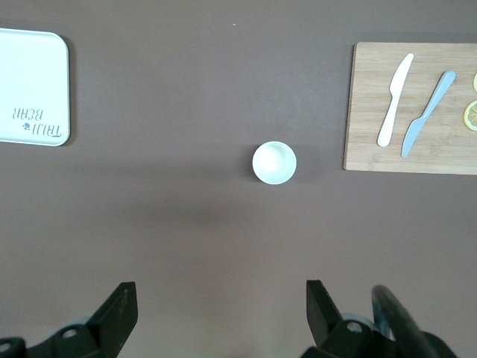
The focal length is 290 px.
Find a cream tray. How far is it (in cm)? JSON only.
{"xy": [33, 74], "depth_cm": 57.7}
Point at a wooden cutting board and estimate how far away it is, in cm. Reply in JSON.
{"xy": [414, 104], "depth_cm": 54.2}
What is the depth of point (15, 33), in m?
0.56
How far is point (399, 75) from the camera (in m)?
0.54
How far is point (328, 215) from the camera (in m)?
0.60
